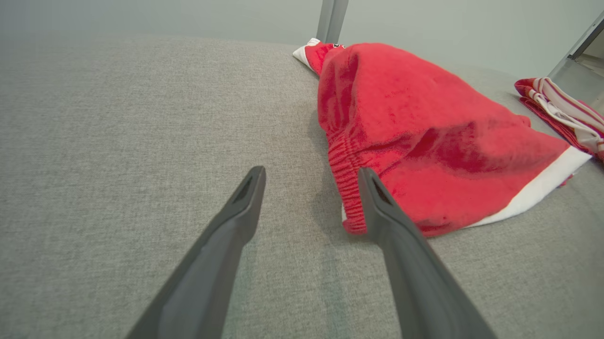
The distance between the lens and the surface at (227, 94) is 22.5 cm.
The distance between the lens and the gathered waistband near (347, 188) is 13.5 cm.
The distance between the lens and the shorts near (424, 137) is 14.8 cm.
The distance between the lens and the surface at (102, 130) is 16.9 cm.
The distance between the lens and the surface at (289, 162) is 17.9 cm.
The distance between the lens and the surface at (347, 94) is 16.2 cm.
